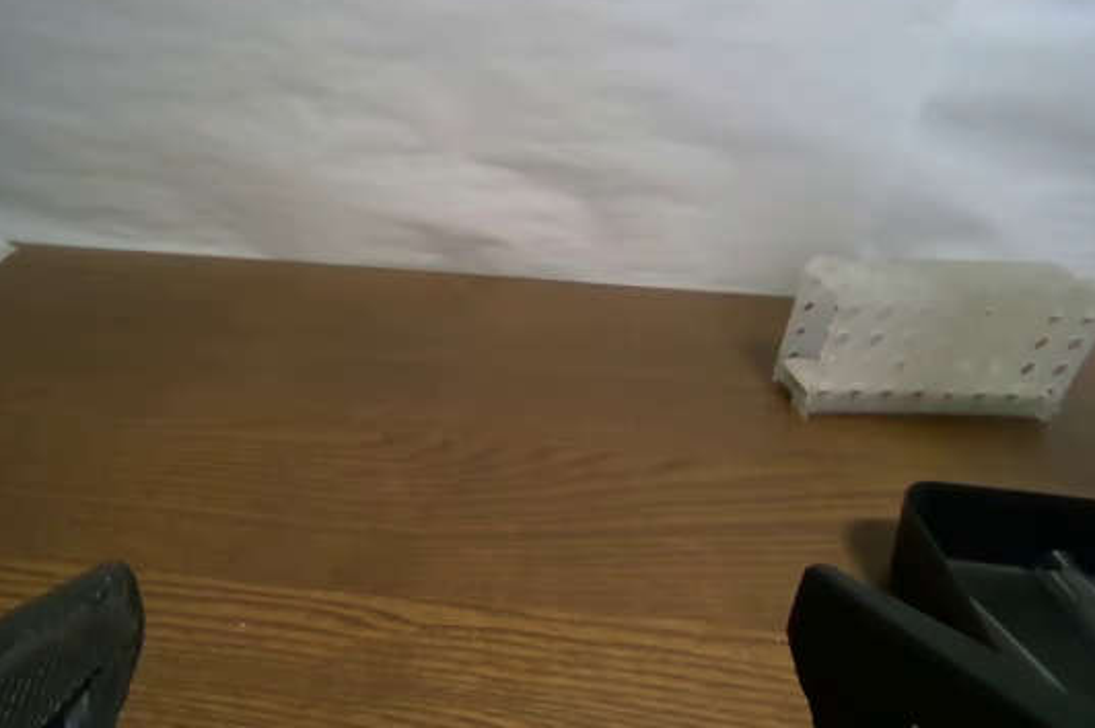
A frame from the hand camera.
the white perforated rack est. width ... 100 millimetres
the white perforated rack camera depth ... 422 millimetres
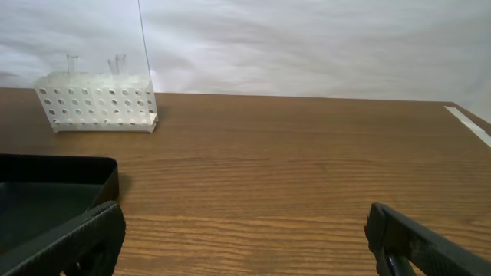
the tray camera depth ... 336 millimetres
